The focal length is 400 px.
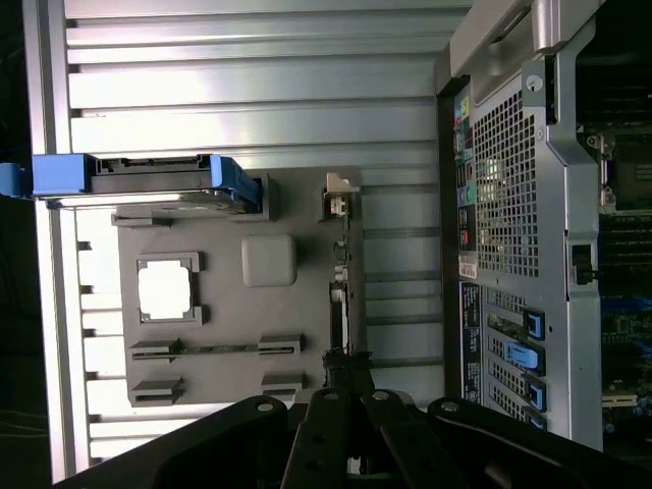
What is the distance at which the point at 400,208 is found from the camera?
0.366m

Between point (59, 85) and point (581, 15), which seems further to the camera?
point (59, 85)

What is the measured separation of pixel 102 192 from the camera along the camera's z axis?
0.210 m

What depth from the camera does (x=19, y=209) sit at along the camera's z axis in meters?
1.193

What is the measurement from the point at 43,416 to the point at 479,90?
1.485 meters

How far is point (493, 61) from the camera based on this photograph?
0.296m

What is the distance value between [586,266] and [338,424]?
0.558 feet

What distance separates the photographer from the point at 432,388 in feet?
1.217

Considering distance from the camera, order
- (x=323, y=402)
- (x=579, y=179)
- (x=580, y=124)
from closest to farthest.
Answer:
1. (x=323, y=402)
2. (x=579, y=179)
3. (x=580, y=124)

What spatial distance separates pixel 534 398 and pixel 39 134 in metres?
0.446

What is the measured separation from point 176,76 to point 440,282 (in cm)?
30.3

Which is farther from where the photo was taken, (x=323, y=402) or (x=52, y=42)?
(x=52, y=42)

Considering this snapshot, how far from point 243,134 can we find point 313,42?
0.105 m

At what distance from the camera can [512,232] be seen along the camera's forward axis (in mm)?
254

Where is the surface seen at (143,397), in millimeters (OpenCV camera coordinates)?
(-156, 128, 342)

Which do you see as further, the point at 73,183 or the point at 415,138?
the point at 415,138

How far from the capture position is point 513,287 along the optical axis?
0.841ft

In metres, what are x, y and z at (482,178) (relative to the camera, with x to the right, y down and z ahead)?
(0.118, -0.053, 0.299)

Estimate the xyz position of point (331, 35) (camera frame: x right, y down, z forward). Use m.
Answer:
(0.006, -0.194, 0.361)

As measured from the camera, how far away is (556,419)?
0.699 feet

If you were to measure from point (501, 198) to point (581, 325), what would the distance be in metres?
0.100

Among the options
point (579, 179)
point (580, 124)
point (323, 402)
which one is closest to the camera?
point (323, 402)

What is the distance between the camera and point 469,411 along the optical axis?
102 millimetres
